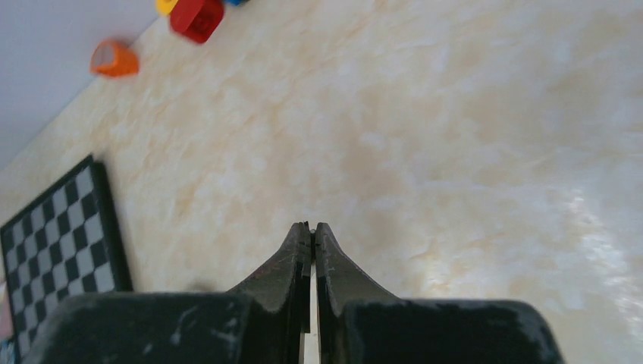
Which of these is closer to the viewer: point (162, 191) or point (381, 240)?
point (381, 240)
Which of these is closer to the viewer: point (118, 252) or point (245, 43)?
point (245, 43)
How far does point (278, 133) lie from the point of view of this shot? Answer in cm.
~34.5 cm
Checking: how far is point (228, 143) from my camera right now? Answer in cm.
~37.6 cm
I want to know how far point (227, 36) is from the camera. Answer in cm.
~38.2 cm
